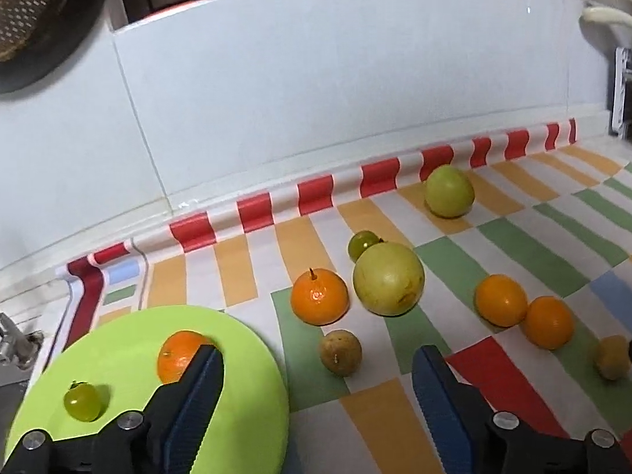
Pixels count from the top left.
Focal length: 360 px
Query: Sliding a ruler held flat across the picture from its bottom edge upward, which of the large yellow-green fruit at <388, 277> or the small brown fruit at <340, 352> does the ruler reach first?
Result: the small brown fruit
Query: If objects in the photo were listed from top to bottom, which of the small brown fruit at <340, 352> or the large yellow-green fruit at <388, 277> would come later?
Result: the small brown fruit
